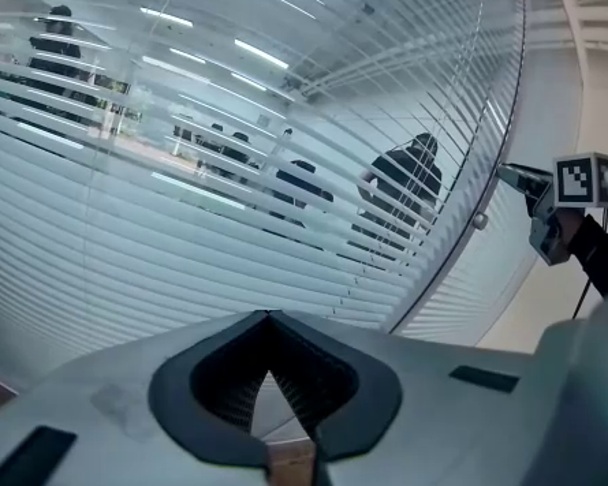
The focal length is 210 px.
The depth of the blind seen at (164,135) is 140 millimeters.
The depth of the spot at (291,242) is 240 millimeters.
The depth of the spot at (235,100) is 147 millimeters.
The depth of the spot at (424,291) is 390 millimeters.
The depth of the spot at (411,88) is 197 millimeters.
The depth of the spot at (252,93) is 150 millimeters.
